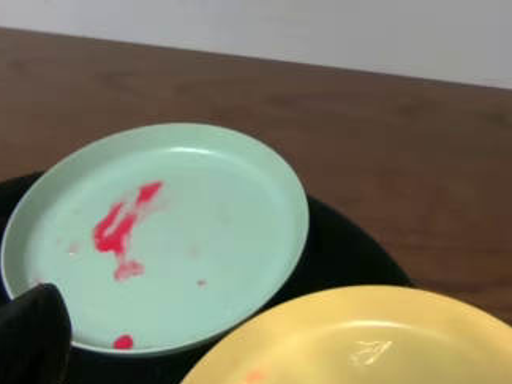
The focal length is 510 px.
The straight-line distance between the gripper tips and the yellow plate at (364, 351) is 19cm.
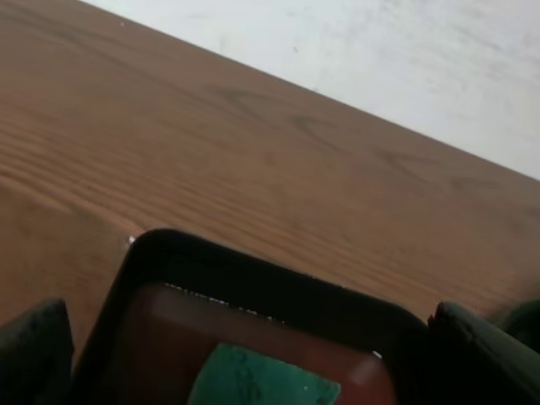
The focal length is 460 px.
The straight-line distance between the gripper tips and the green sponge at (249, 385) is 16cm.
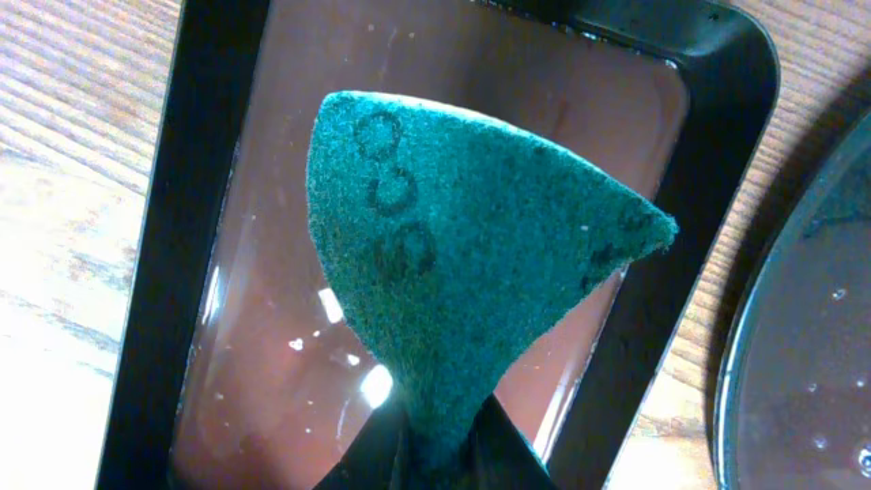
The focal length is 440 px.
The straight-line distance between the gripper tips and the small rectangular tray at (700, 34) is 15cm.
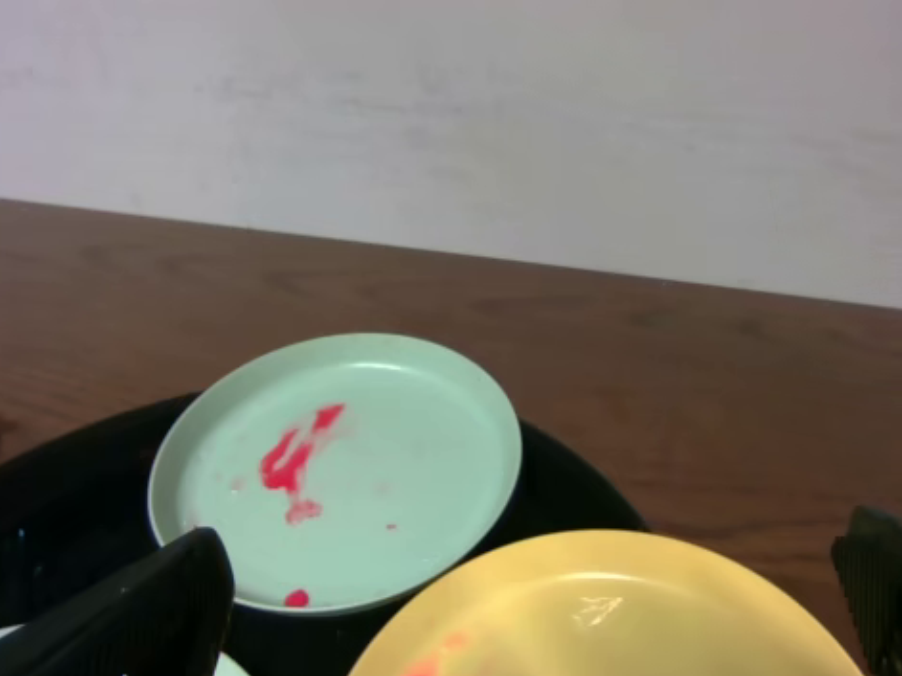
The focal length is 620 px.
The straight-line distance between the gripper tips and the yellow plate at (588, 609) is 19cm.
